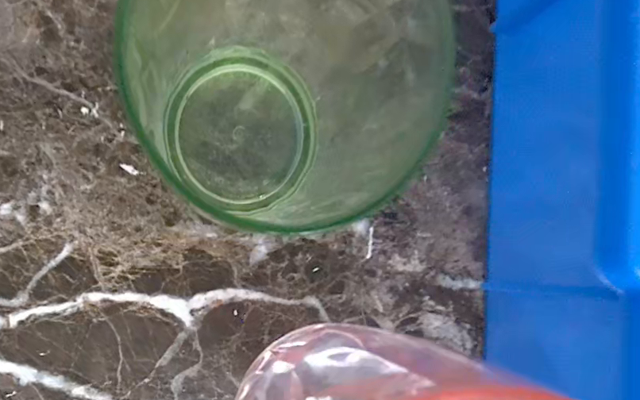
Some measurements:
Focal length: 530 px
1. What's the camera depth reading for the spot at (520,118)?
0.226 m
2. what depth is the spot at (275,112) at
0.225 m
3. I'm wondering how far the spot at (520,118) is from the spot at (472,133).
0.027 m
